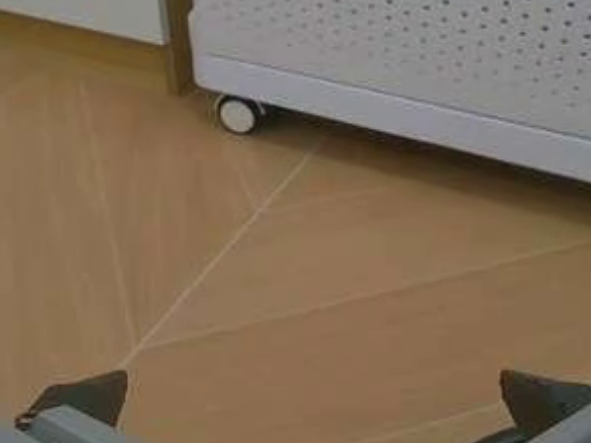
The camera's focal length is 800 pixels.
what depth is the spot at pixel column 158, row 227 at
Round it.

77 cm

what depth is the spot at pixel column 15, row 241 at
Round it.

76 cm

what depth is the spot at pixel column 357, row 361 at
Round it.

64 cm

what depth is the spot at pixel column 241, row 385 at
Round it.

62 cm

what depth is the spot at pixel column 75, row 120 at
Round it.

93 cm

